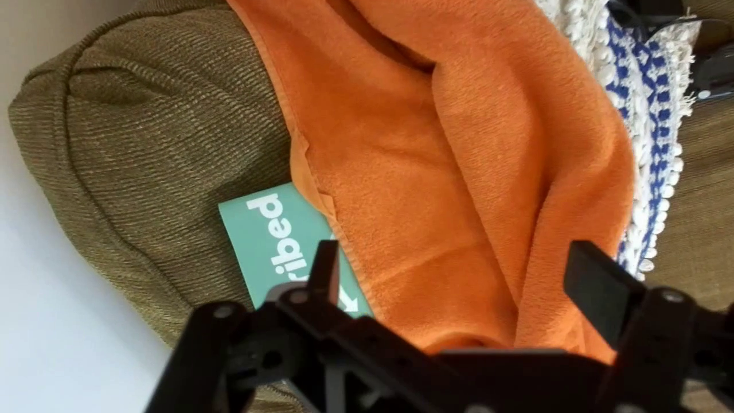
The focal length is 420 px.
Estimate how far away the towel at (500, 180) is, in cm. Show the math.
Physical size: about 23.9 cm
Endpoints: (293, 180), (633, 180)
Size in the image = 633 - 293 = 340 px
Distance = focal length * physical size / size in the image = 420 * 23.9 / 340 = 29.5 cm
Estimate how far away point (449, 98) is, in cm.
29.4
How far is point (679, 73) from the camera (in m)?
0.53
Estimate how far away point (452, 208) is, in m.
0.33
